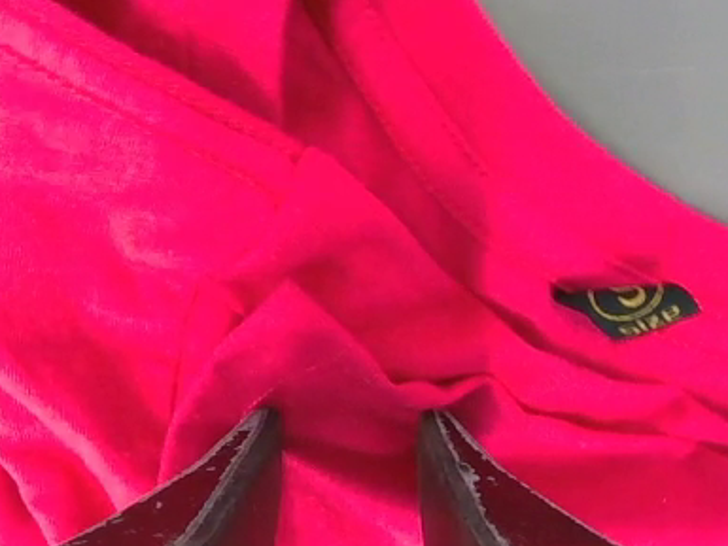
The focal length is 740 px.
1. So how far away from us is the spot at pixel <225, 463> in this picture? [centimetres] Format: JSON
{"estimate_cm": 10.8}
2. How far does the camera sit from the spot at pixel <547, 452>? [centimetres] Format: JSON
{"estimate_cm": 14.1}
3. Depth order question: does the spot at pixel <67, 93> come after the spot at pixel <335, 505> going away from the camera? Format: JSON
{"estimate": false}
4. How far is the spot at pixel <10, 276> from me, looking through this camera? [centimetres] Format: JSON
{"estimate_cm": 13.2}
5. Tell me how far into the scene the spot at pixel <106, 206> sits, measured from the camera. [centimetres] Format: JSON
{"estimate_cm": 13.0}
6. Can you tell how far the spot at pixel <632, 293> is from the camera? [centimetres] Format: JSON
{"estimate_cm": 13.7}
7. Next, the distance between the spot at pixel <106, 206> and the spot at pixel <335, 505>. [centimetres] Format: JSON
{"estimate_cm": 7.1}
